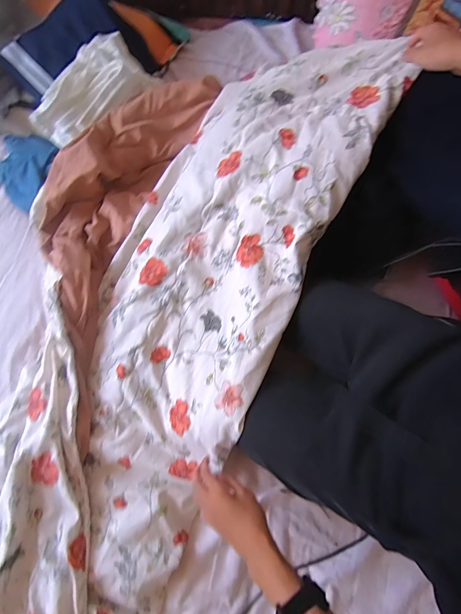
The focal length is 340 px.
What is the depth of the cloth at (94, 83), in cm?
71.8
